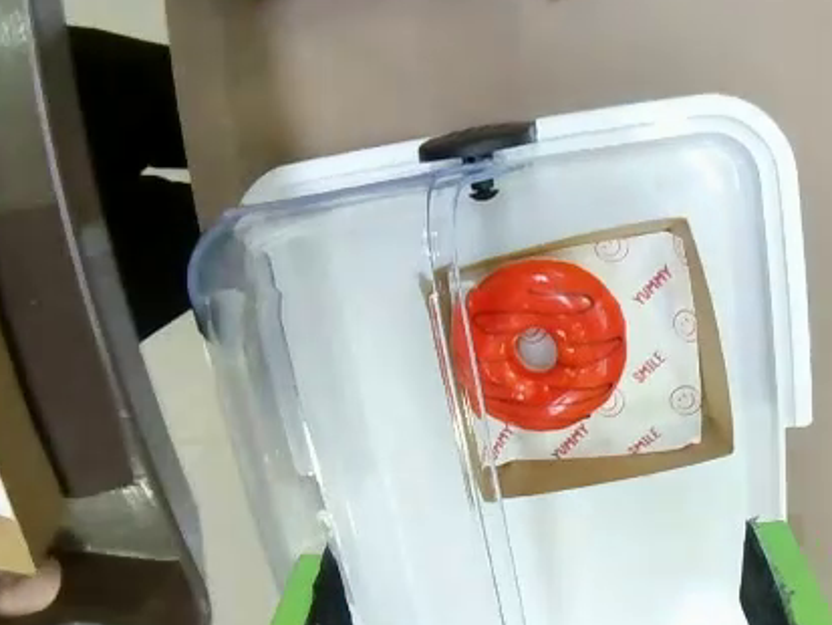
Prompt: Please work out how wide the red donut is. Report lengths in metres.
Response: 0.090

